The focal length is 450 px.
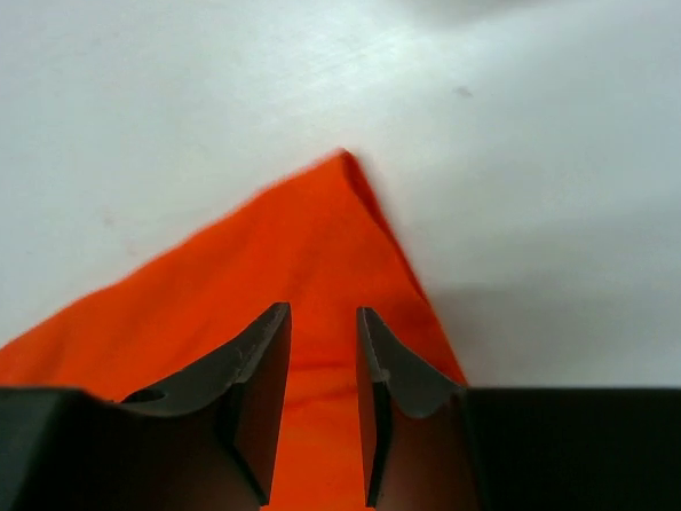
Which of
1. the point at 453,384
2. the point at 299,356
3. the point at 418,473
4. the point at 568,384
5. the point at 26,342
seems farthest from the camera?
the point at 26,342

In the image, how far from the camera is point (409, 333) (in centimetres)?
21.8

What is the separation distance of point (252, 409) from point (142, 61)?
207mm

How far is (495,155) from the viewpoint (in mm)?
195

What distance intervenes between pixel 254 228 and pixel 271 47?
86 mm

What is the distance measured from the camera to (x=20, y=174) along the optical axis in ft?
0.874

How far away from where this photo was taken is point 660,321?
0.191 meters

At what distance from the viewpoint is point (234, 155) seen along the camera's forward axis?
22.7cm

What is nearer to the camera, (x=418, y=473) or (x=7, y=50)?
(x=418, y=473)

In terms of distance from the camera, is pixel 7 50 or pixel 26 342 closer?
pixel 7 50

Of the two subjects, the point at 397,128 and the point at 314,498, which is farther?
the point at 314,498

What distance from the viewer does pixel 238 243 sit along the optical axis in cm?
23.1

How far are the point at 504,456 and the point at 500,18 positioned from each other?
0.642ft

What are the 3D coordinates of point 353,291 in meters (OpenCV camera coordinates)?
(0.006, 0.018, 0.221)

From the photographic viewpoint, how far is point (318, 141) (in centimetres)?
21.4

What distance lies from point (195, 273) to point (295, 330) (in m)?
0.064

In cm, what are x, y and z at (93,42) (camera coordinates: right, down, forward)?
(-12.9, -11.1, 23.5)

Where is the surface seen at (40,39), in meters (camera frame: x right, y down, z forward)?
(-0.162, -0.117, 0.244)

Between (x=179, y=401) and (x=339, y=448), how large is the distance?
191 mm

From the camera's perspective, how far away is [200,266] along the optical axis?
0.240 meters

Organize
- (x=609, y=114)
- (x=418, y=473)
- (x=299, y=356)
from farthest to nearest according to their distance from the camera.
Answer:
(x=299, y=356), (x=609, y=114), (x=418, y=473)

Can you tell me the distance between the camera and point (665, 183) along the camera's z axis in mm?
180

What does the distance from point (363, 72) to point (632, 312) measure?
15.9 centimetres
